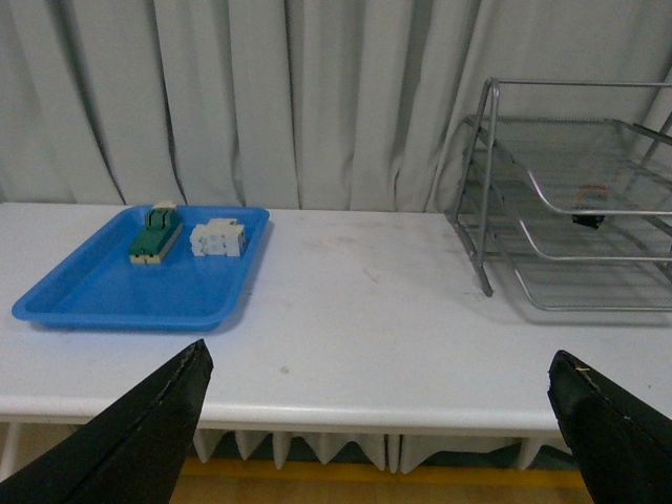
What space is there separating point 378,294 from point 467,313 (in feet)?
0.393

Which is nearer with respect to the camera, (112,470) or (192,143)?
(112,470)

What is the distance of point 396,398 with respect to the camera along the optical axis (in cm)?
42.3

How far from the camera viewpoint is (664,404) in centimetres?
42.0

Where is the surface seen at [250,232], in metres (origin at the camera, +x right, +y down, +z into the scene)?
(-0.145, -0.044, 0.713)

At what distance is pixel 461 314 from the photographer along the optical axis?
54.0cm

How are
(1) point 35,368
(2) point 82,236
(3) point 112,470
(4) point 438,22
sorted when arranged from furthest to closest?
(2) point 82,236, (4) point 438,22, (1) point 35,368, (3) point 112,470

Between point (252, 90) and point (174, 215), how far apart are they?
0.797 feet

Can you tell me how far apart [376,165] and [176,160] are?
0.357m

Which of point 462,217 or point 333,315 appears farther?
point 462,217

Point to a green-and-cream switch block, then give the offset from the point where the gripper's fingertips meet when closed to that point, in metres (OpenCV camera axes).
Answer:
[153, 234], offset (-0.295, -0.058, 0.556)

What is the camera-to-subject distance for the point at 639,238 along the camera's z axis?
0.677 meters

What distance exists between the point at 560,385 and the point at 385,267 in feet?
1.783

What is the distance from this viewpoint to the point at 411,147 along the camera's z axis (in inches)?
27.95

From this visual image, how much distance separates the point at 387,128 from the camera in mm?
687

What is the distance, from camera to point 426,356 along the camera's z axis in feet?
1.556

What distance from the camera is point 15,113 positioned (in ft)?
2.356

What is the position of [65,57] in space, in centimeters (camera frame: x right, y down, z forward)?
(-42.5, -31.7, 65.4)

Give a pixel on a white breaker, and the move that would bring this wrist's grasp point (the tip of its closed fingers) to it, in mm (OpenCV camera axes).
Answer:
[217,237], offset (-188, -52, 536)
